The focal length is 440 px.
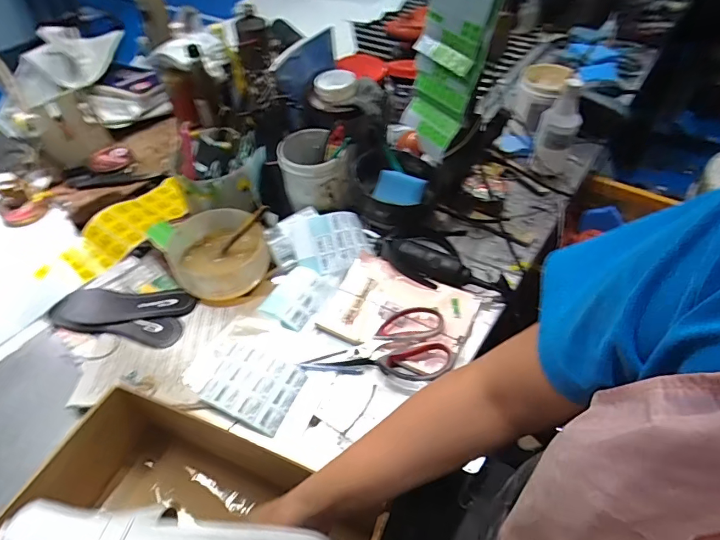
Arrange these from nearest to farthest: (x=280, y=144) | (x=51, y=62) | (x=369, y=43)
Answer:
(x=280, y=144)
(x=51, y=62)
(x=369, y=43)

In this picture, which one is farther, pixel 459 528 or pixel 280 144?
pixel 459 528

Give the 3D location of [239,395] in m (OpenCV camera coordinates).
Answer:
(-0.158, 0.165, 0.574)

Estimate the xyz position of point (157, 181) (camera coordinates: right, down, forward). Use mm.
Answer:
(-433, -189, 936)

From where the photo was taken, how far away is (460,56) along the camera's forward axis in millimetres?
580

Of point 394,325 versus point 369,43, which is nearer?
point 394,325

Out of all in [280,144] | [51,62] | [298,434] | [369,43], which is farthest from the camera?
[369,43]

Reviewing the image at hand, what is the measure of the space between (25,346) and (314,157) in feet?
1.83

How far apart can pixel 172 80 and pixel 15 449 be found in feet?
2.40

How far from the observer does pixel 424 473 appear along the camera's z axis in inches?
14.25

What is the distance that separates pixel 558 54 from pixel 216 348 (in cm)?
130.0

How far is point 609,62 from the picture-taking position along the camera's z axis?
3.963 ft

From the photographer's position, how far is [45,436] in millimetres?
554

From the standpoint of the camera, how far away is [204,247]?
0.76 m

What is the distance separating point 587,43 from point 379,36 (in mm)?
633

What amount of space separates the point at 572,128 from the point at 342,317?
1.928 feet

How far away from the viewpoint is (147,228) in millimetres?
820

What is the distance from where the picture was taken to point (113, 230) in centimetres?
79.6

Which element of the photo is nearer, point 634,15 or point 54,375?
point 54,375

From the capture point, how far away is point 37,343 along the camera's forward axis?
0.66 metres

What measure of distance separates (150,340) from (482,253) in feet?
1.82

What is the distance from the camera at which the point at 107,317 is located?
26.90 inches

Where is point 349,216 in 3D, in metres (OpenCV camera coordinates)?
(-0.018, -0.093, 0.765)
